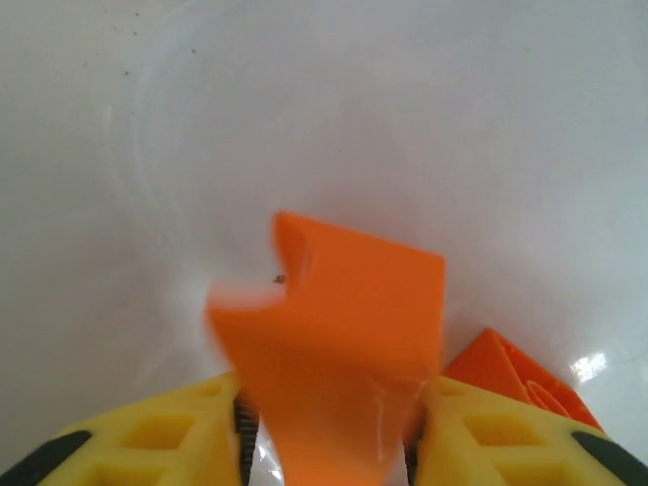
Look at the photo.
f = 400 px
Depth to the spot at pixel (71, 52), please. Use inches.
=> 3.3 in
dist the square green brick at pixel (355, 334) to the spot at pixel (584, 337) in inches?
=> Not in this picture
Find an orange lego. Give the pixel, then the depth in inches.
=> (344, 324), 2.6 in
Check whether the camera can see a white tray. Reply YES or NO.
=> YES
